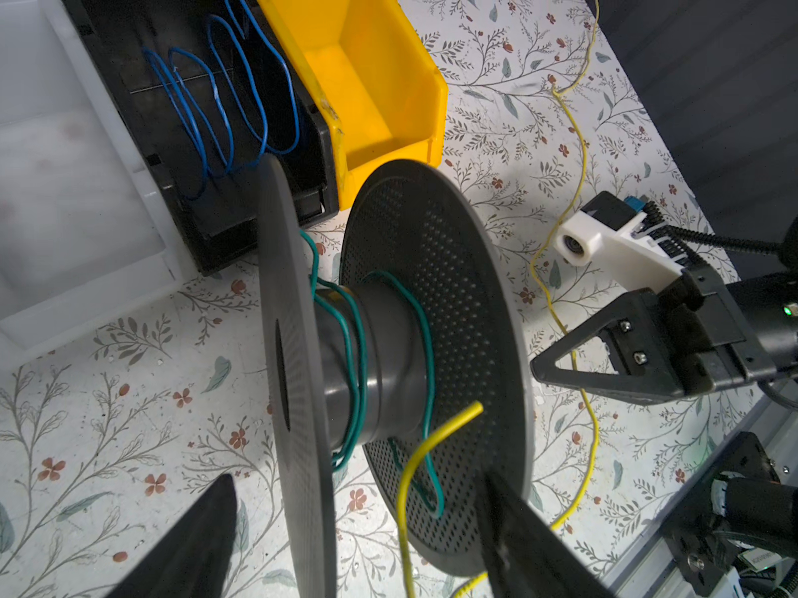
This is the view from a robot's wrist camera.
toward the white tray at (7, 155), the camera-relative depth direction for the spool at (437, 320): farther
In this photo, the way the white tray at (7, 155) must go, left or right, to reach the spool at (437, 320) is right.
The vertical direction in the picture that takes the white tray at (7, 155) to the spool at (437, 320) is down.
